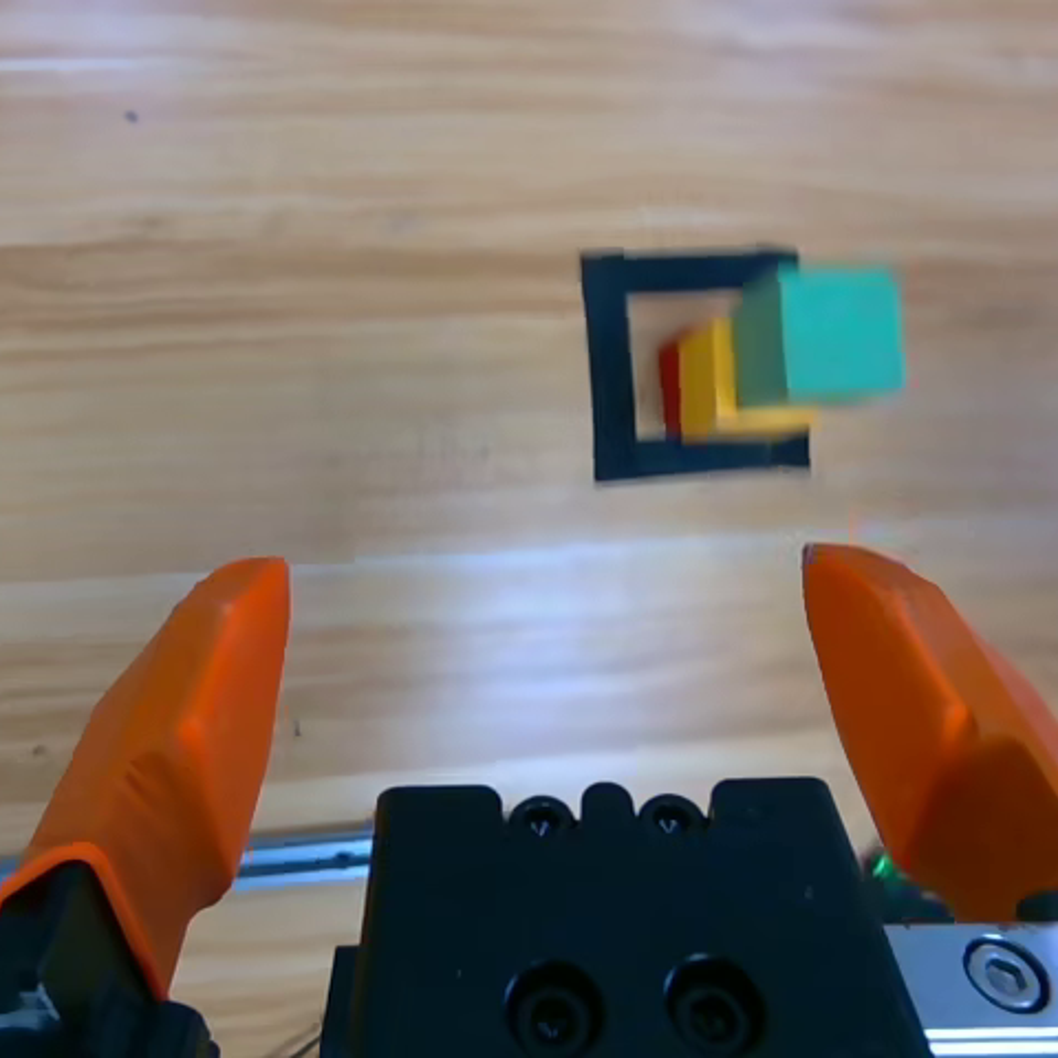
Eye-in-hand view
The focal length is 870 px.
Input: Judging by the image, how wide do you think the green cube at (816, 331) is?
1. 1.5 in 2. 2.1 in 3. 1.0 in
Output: 2.
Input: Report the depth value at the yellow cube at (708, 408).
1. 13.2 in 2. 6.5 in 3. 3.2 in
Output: 1.
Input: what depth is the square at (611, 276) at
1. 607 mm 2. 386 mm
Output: 2.
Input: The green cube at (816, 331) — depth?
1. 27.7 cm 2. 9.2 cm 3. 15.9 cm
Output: 1.
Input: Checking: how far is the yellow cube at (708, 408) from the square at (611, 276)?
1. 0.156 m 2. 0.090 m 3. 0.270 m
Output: 2.
